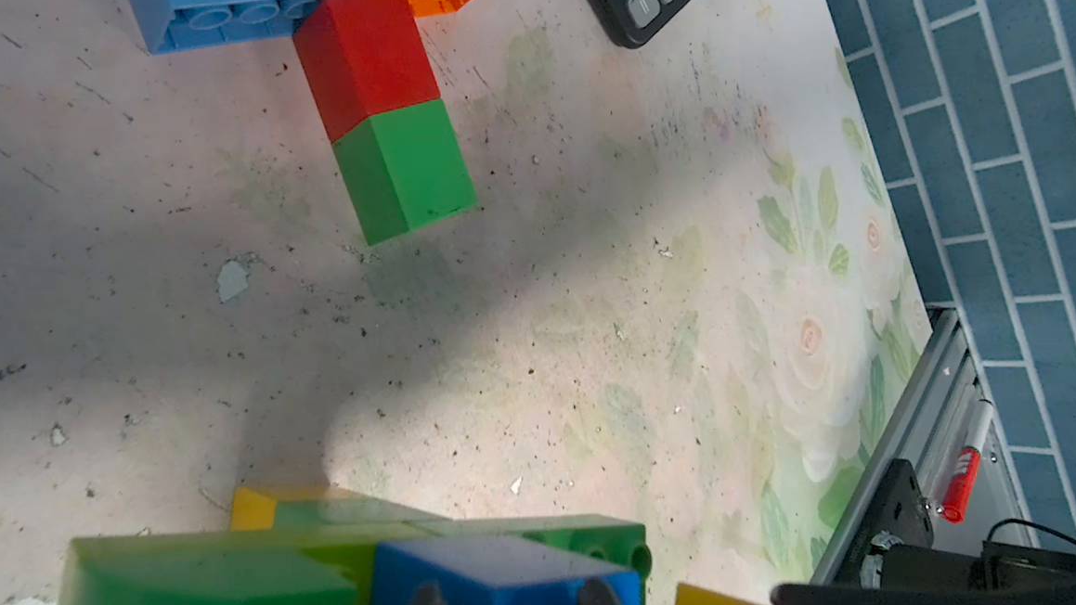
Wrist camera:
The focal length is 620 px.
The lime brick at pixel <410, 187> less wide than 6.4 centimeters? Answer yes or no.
yes
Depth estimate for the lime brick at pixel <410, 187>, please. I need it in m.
0.210 meters
